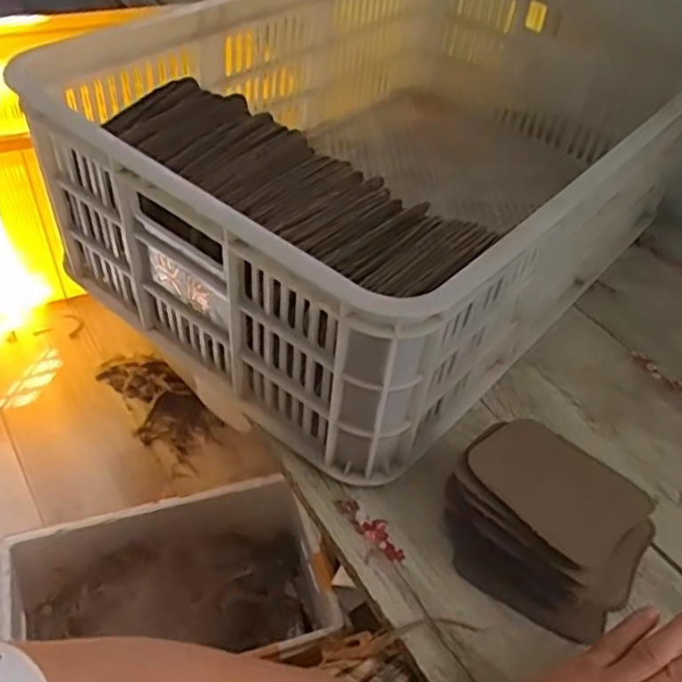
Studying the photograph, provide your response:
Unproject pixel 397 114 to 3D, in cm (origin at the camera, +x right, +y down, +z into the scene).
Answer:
(8.5, -33.5, 106.7)

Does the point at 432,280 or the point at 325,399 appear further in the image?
the point at 325,399

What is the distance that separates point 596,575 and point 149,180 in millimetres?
417

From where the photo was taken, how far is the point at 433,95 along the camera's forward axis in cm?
112.4

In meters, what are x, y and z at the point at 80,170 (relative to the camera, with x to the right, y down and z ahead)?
(-0.212, -0.138, 0.592)

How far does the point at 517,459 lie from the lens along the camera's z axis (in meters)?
0.502

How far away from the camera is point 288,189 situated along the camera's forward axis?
54.0 centimetres

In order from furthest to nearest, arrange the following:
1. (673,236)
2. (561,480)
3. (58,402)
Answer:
(58,402), (673,236), (561,480)

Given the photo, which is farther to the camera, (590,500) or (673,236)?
(673,236)

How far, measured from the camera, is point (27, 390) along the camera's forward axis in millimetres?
1432

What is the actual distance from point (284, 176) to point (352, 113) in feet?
1.664

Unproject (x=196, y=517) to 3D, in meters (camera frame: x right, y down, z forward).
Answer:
(-0.207, 0.254, 0.998)

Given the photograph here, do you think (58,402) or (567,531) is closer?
(567,531)

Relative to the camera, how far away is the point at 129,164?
0.535 metres

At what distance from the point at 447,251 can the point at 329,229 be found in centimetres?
8.6

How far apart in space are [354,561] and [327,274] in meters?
0.222

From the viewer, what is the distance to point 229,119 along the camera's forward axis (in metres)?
0.601

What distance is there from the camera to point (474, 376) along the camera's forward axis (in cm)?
64.0

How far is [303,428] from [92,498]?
82.6 centimetres

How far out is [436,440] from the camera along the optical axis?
599 millimetres

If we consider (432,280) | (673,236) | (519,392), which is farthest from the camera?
(673,236)

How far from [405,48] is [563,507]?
773mm

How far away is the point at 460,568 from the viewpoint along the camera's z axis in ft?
1.677
